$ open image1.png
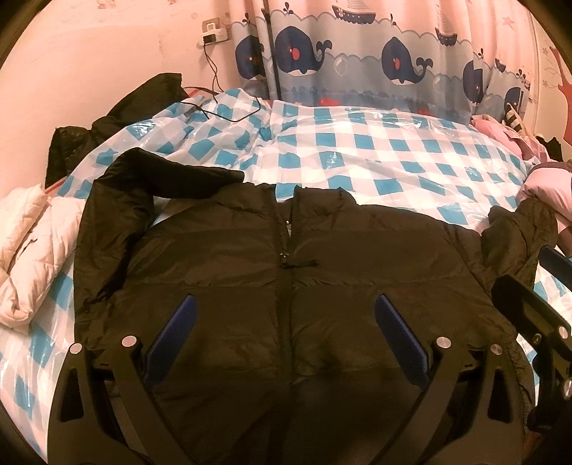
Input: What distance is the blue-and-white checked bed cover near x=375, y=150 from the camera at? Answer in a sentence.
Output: The camera is 21.7 inches from the blue-and-white checked bed cover near x=375, y=150.
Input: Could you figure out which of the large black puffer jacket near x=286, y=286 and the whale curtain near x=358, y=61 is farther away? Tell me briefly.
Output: Farther: the whale curtain
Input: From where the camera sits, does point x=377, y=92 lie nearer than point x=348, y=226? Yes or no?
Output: No.
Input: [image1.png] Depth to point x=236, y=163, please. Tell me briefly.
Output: Roughly 21.1 inches from the viewpoint.
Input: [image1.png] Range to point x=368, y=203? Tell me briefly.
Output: 16.6 inches, roughly.
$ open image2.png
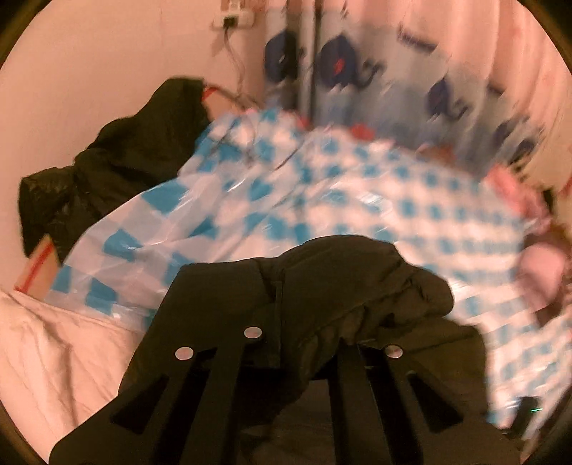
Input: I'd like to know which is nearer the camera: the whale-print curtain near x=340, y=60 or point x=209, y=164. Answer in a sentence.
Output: Point x=209, y=164 is nearer.
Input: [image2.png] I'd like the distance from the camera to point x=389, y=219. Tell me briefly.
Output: Approximately 21.8 inches.
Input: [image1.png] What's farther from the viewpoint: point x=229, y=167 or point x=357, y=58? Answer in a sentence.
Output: The farther one is point x=357, y=58.
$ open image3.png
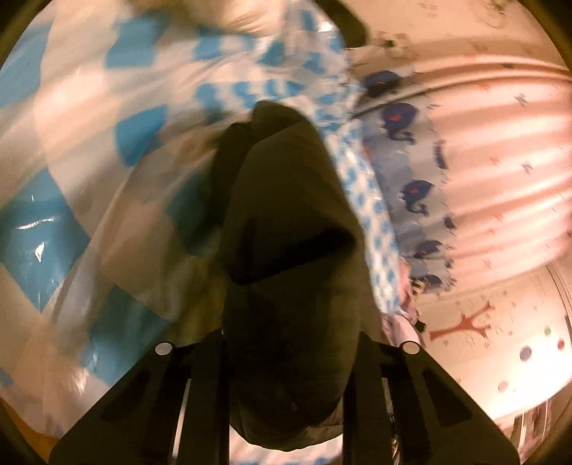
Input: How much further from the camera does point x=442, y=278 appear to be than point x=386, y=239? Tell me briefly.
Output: About 17.3 inches.
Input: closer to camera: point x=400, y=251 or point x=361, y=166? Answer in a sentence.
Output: That would be point x=361, y=166.
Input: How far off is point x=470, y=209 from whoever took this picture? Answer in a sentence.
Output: I'd say 40.0 inches.
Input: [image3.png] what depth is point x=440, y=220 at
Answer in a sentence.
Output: It's roughly 44.2 inches from the lens.
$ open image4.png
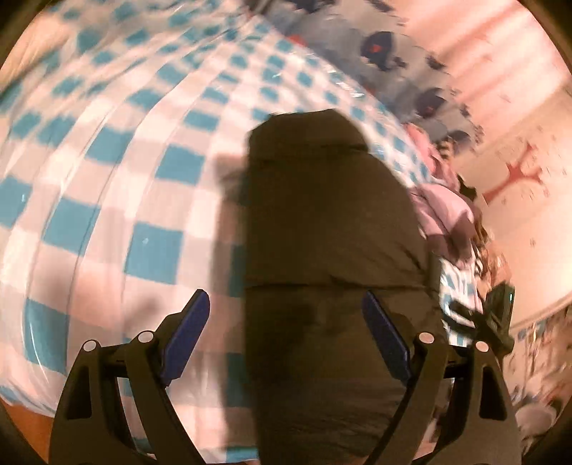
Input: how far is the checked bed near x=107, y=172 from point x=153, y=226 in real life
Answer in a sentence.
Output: My estimate is 3.7 inches.
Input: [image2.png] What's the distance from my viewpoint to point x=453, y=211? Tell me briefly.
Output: Maybe 23.2 inches.
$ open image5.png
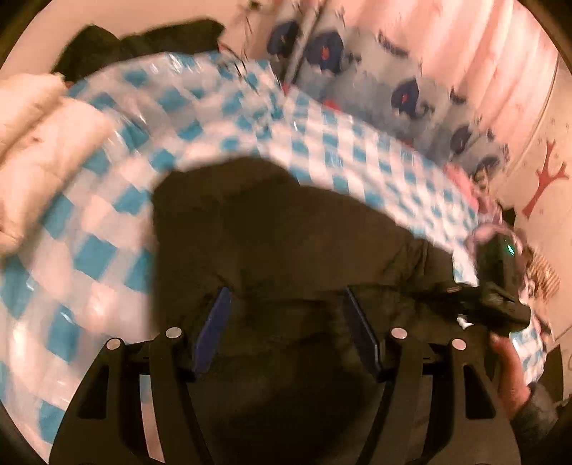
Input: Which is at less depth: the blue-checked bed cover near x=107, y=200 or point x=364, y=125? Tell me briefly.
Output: The blue-checked bed cover near x=107, y=200, it seems.
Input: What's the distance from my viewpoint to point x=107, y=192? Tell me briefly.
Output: About 9.5 inches.
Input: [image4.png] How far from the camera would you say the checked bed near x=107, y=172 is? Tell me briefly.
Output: Roughly 7.4 inches.
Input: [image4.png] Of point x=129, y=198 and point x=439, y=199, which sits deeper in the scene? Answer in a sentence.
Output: Point x=439, y=199 lies farther out.
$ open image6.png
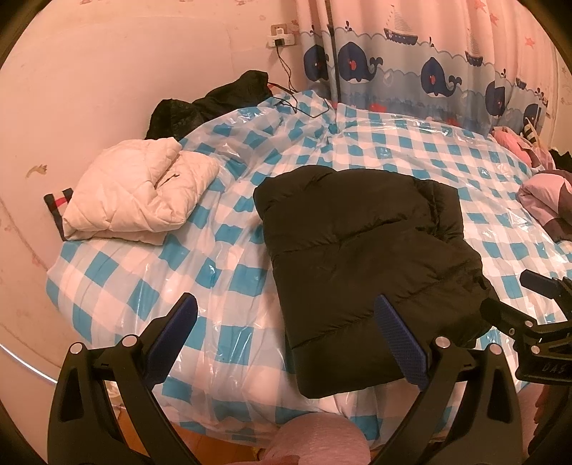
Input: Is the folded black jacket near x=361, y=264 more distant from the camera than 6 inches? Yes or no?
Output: Yes.
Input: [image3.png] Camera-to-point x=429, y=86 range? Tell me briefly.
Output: Roughly 27.8 inches from the viewpoint.
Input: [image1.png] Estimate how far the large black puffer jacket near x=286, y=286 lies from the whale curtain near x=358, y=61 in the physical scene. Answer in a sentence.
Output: The distance is about 37.0 inches.
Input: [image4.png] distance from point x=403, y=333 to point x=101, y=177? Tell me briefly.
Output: Around 11.6 inches, point to point.
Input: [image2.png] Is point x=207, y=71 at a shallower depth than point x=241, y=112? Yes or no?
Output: No.
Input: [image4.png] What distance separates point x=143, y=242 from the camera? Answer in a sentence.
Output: It's about 7.4 inches away.
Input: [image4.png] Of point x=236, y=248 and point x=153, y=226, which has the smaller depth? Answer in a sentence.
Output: The closer one is point x=153, y=226.
